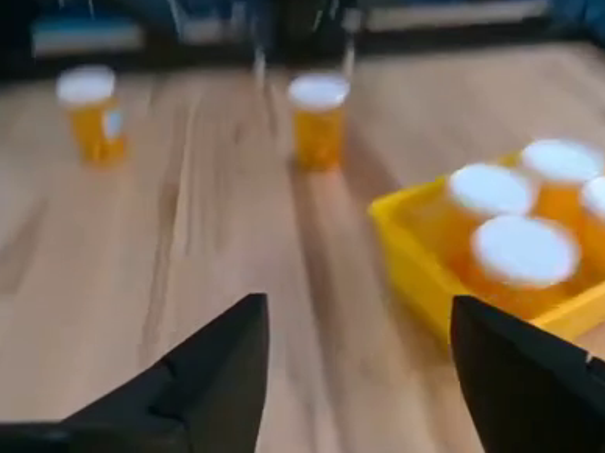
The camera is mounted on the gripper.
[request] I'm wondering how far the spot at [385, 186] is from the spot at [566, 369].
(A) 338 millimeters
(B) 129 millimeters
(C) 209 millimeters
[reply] (A)
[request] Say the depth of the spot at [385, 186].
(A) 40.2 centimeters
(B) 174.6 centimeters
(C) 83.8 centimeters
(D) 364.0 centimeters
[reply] (A)
